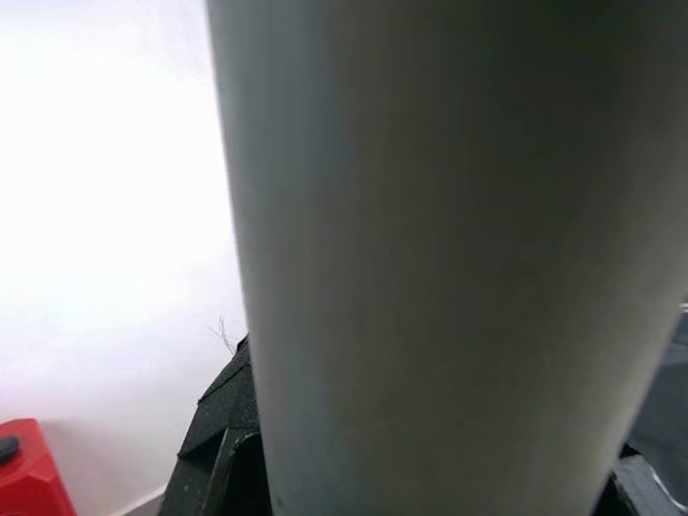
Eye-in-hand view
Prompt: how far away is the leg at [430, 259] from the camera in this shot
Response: approx. 0.040 metres

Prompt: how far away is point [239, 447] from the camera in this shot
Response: approx. 0.062 metres

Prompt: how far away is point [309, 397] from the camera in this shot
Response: approx. 0.053 metres

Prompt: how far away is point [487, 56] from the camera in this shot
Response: approx. 0.033 metres

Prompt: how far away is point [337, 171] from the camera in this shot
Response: approx. 0.039 metres

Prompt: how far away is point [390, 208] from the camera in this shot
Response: approx. 0.039 metres

